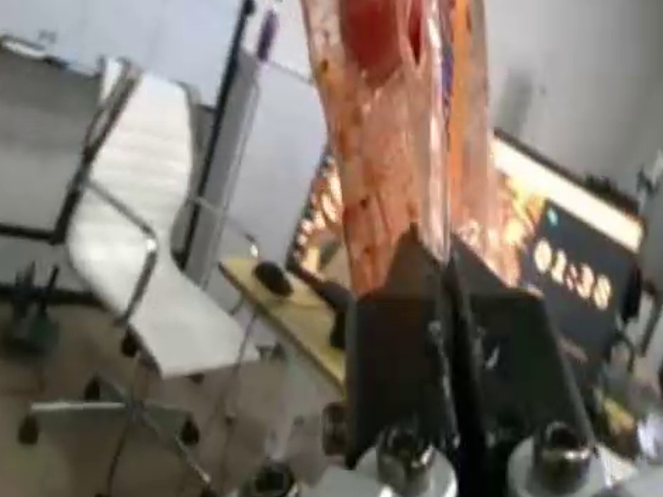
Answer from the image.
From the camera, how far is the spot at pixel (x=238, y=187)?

331.9 centimetres

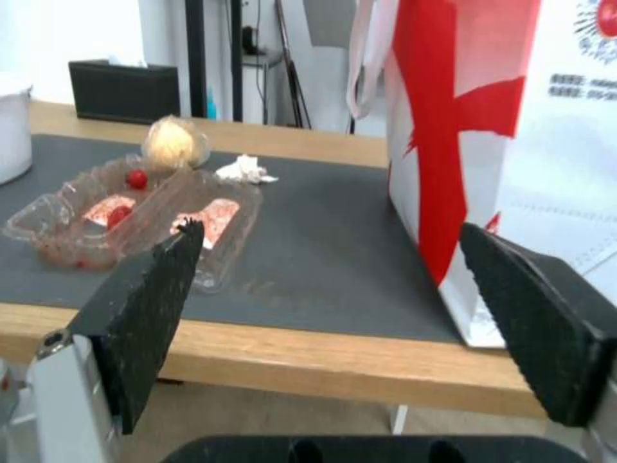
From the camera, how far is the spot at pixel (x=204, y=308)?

28.6 centimetres

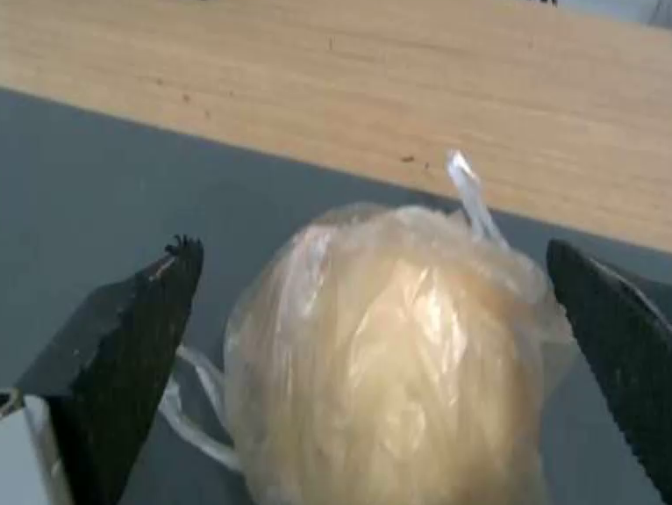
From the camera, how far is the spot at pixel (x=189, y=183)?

18.9 centimetres

